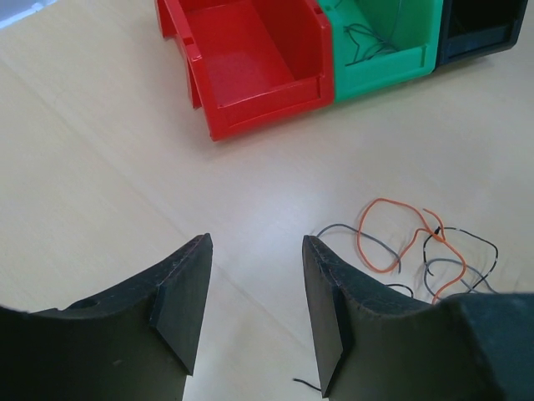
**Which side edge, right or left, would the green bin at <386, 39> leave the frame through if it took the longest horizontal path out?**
left

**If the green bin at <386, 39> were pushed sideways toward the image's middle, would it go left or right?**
left

